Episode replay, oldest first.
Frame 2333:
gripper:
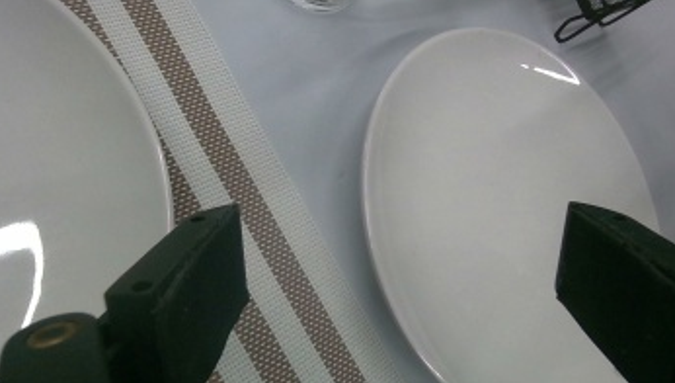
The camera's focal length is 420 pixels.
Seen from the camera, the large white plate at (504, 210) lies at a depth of 9in.
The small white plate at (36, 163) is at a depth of 6in.
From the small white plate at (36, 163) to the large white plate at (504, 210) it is 8in.
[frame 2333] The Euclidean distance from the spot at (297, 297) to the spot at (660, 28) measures 17in.
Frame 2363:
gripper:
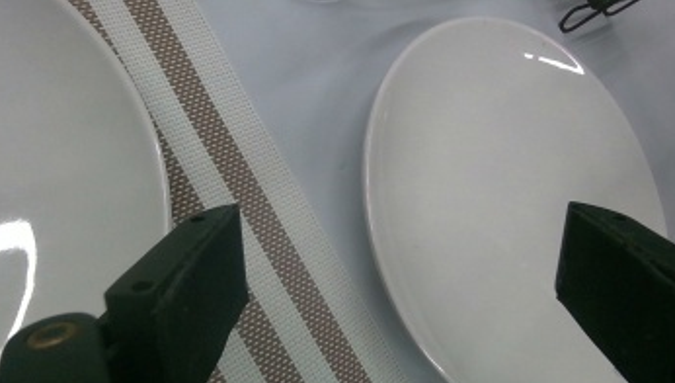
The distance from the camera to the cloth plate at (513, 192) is 9in.
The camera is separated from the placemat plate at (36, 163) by 5in.
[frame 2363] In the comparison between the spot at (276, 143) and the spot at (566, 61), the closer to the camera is the spot at (276, 143).
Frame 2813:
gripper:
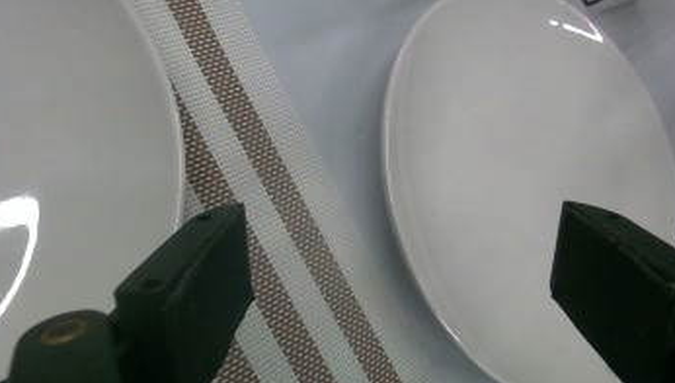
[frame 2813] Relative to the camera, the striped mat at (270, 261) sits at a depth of 6in.
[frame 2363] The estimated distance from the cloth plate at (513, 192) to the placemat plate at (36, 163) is 8in.
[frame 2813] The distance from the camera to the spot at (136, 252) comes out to 5in.
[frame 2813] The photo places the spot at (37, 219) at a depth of 5in.
